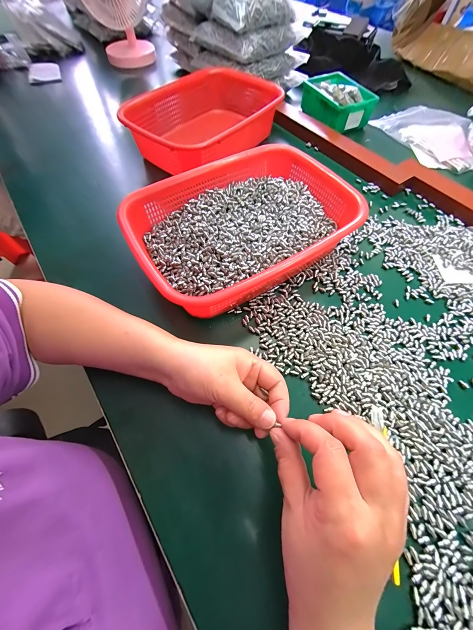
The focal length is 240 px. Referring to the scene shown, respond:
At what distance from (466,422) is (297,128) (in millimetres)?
579

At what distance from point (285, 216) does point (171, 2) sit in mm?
714

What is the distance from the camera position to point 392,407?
256 mm

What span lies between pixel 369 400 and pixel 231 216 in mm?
290

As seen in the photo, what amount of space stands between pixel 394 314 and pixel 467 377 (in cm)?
9.9

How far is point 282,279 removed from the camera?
33.1 centimetres

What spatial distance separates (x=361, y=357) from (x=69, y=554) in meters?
0.320

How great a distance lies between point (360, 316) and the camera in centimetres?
31.2

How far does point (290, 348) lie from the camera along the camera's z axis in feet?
0.950

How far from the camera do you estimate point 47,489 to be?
0.194m

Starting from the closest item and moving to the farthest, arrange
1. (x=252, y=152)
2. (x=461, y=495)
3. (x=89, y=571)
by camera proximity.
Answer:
(x=89, y=571)
(x=461, y=495)
(x=252, y=152)

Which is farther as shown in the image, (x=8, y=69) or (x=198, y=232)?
(x=8, y=69)

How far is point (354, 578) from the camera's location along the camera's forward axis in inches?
5.21

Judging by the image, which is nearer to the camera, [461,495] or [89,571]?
[89,571]

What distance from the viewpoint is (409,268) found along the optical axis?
1.150 feet

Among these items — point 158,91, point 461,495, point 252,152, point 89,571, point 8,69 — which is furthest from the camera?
point 8,69

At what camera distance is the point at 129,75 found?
66.7cm

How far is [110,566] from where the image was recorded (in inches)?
7.70

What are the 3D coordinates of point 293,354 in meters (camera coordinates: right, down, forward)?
(0.067, 0.047, 0.286)

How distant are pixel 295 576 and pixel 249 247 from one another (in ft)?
0.996

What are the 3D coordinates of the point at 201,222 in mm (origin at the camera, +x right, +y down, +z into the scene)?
(-47, -126, 329)

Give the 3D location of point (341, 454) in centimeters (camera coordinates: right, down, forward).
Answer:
(6.7, 8.8, 15.4)

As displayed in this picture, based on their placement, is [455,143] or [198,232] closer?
[198,232]
